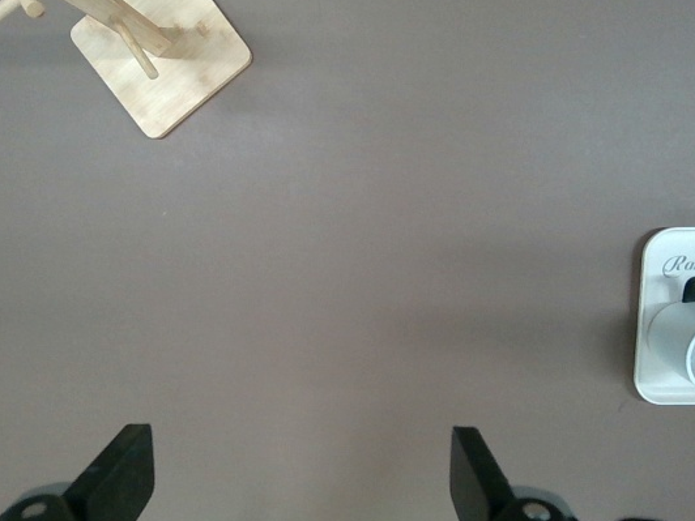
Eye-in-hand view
- Find the real distance, not the image one, between point (x=92, y=38) and point (x=665, y=77). Report lengths in cm.
- 66.9cm.
- How far away does point (x=92, y=38) sit from the point where this was shot in cm?
- 59.0cm.
- Based on this photo, what's the distance between point (x=508, y=320) and point (x=426, y=98) in cm?
- 28.8cm.
- Is distance camera to point (x=508, y=320) smaller than 30cm?
- Nope.
- Work out how far point (x=303, y=333) is from the camera's viewpoint. Report lengths in cm.
- 64.3cm.
- Point (x=562, y=222) — depth in cm?
- 61.4cm.
- If you measured straight from point (x=224, y=329) to point (x=562, y=222) with a ruler, what would you get in cm?
- 43.9cm.
